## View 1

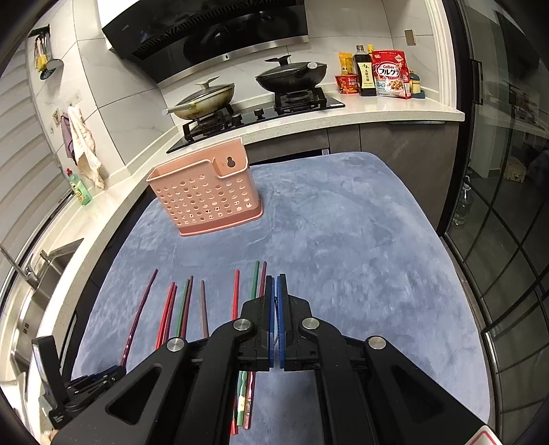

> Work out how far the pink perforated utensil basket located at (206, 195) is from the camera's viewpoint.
About 35.6 cm from the camera.
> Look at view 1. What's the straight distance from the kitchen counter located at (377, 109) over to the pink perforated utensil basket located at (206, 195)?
It comes to 65.6 cm.
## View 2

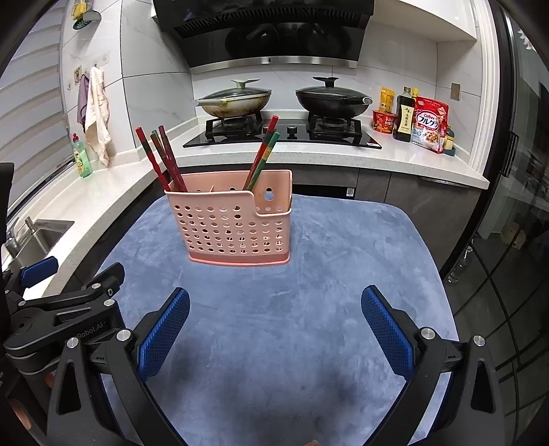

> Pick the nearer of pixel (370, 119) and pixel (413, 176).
Pixel (413, 176) is closest.
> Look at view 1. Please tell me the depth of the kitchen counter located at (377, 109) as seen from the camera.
Roughly 60.5 cm.
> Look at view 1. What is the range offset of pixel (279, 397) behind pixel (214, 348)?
Depth difference is 11.5 cm.
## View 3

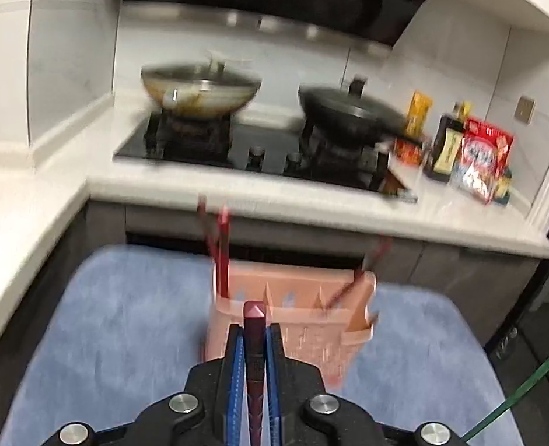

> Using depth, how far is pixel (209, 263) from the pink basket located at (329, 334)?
roughly 29.2 cm
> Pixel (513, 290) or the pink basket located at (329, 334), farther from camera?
Pixel (513, 290) is more distant.
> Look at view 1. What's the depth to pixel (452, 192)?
About 81.9 cm.
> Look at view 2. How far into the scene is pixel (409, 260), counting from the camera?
35.1 cm from the camera.
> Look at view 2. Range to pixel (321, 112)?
About 73.0 cm.
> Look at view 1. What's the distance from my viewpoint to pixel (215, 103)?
76.9 cm.
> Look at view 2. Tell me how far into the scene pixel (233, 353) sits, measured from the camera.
24.1 cm.
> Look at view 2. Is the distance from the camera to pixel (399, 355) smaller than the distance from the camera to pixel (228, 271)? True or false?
True.
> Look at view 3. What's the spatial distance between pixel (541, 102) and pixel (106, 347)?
They're about 142.1 cm apart.
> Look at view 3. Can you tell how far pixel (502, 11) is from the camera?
Maybe 91.9 cm.
